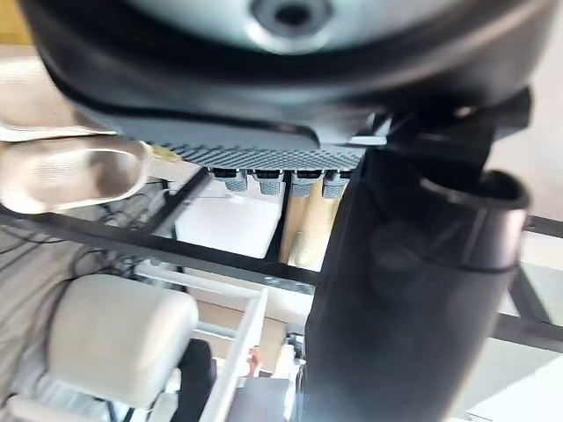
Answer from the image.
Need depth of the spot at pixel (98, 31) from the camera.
By my estimate, the spot at pixel (98, 31) is 1.8 inches from the camera.
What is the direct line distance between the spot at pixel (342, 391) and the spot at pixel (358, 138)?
Measured point to point, the spot at pixel (342, 391) and the spot at pixel (358, 138) are 2.4 inches apart.
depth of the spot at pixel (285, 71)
Relative to the camera, the spot at pixel (285, 71) sits at a depth of 2.0 inches.
